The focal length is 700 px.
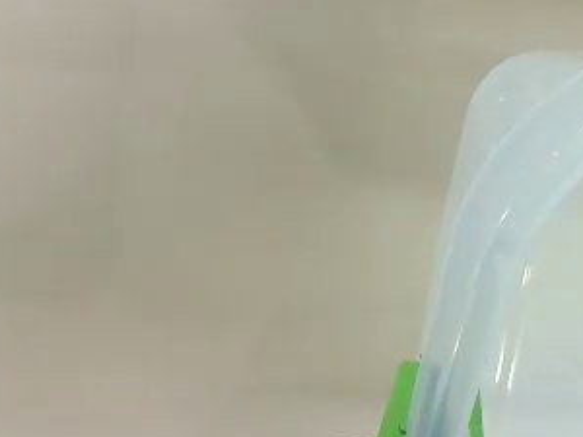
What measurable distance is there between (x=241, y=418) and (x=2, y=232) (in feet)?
0.511

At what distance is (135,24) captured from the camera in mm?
288

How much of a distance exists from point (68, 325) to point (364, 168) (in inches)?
6.60

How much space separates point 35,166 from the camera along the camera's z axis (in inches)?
12.30

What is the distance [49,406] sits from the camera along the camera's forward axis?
0.364 m

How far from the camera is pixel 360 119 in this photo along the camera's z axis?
0.987 ft

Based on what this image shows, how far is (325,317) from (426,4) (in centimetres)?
15.4

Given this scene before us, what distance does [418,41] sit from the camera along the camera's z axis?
0.941 ft

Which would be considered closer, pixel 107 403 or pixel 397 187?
pixel 397 187

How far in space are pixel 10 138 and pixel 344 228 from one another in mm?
161

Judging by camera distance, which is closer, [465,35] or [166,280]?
[465,35]

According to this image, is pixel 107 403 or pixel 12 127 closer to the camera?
pixel 12 127

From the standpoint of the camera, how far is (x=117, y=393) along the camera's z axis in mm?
359

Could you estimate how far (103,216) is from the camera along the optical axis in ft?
1.052

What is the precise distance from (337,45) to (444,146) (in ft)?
0.213

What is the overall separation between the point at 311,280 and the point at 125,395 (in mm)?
121

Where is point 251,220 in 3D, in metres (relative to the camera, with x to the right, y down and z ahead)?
(-0.018, 0.001, 0.320)

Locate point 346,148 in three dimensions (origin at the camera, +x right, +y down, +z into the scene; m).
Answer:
(0.024, -0.031, 0.306)

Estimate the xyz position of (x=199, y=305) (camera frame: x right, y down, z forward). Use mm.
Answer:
(-45, 42, 337)

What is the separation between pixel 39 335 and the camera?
1.137 feet

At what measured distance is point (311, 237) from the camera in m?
0.322
